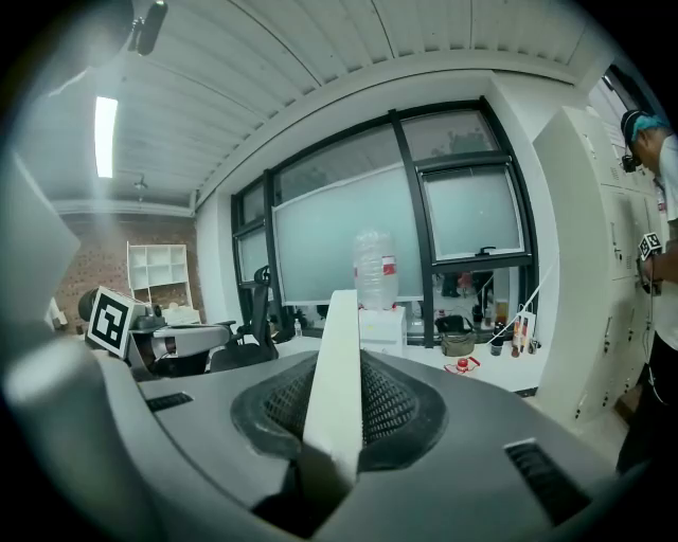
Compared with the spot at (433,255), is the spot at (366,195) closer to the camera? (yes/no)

no

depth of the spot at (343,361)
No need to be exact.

roughly 84 mm

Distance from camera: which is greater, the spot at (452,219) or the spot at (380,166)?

the spot at (380,166)

